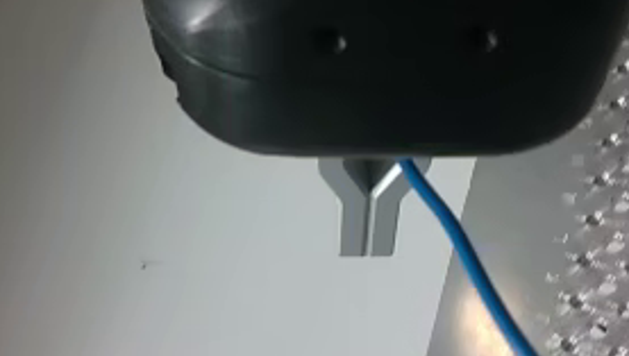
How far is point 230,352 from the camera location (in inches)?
47.37

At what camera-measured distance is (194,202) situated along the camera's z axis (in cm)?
137.8

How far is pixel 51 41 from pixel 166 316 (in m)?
0.925

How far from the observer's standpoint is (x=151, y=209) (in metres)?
1.428

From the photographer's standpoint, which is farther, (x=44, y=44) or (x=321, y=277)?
(x=44, y=44)

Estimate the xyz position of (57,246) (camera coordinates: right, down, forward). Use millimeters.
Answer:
(-566, 151, 1519)

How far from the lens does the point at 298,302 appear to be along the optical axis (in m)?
1.176

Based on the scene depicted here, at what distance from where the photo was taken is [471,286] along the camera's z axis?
329 millimetres

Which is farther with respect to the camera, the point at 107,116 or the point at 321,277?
the point at 107,116

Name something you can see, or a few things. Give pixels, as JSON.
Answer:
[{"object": "blue cable", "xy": [493, 309]}]

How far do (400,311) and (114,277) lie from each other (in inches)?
24.88

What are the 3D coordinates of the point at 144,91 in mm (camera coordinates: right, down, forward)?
(-388, -196, 1586)

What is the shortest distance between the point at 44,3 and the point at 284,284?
3.963 feet

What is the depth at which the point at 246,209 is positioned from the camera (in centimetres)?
130.8

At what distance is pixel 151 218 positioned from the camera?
1417mm

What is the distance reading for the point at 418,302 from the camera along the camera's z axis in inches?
42.29

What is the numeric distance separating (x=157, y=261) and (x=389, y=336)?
523 millimetres

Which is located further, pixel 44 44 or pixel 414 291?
pixel 44 44
